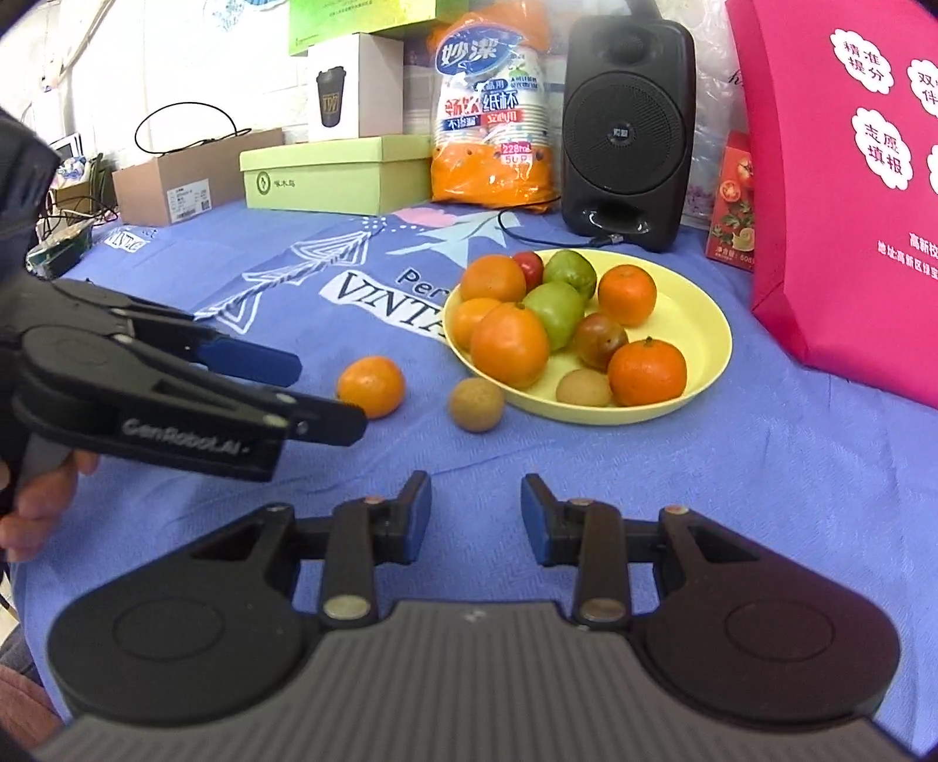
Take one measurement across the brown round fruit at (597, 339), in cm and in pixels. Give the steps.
Real size ≈ 2.9 cm
Opposite edges: (581, 361), (613, 320)
Size in the image = sqrt((613 - 581)^2 + (361 - 320)^2) = 52 px
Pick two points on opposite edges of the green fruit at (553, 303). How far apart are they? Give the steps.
Real size ≈ 3.5 cm
Opposite edges: (542, 284), (573, 335)
Size in the image = sqrt((573 - 542)^2 + (335 - 284)^2) = 60 px
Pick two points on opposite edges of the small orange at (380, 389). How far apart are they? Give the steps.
Real size ≈ 3.2 cm
Opposite edges: (346, 368), (401, 403)
Size in the image = sqrt((401 - 346)^2 + (403 - 368)^2) = 65 px
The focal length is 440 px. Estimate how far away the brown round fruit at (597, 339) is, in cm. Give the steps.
Distance = focal length * real size / size in the image = 440 * 2.9 / 52 = 24.5 cm
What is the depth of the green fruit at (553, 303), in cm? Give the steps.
Distance = focal length * real size / size in the image = 440 * 3.5 / 60 = 25.7 cm
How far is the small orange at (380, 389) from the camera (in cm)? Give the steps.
Distance = focal length * real size / size in the image = 440 * 3.2 / 65 = 21.7 cm
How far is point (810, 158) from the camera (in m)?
0.207
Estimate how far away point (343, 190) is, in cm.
46.8
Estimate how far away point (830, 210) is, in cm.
20.7
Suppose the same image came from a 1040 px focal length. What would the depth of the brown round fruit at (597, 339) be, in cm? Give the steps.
Distance = focal length * real size / size in the image = 1040 * 2.9 / 52 = 58.0 cm
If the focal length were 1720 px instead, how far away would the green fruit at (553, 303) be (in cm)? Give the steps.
Distance = focal length * real size / size in the image = 1720 * 3.5 / 60 = 100.3 cm
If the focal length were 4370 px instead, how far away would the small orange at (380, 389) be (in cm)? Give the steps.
Distance = focal length * real size / size in the image = 4370 * 3.2 / 65 = 215.1 cm
